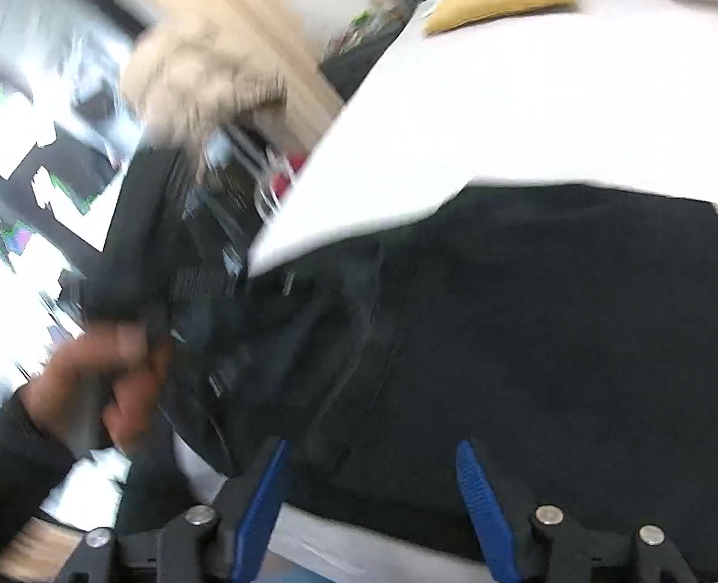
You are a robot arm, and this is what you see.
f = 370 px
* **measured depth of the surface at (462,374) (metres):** 0.224
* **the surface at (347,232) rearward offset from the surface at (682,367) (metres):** 0.256
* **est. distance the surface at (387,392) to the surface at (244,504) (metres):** 0.172
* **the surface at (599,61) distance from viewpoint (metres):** 0.386
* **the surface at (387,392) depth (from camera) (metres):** 0.243
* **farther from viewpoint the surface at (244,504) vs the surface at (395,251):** surface at (395,251)
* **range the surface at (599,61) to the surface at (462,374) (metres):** 0.525
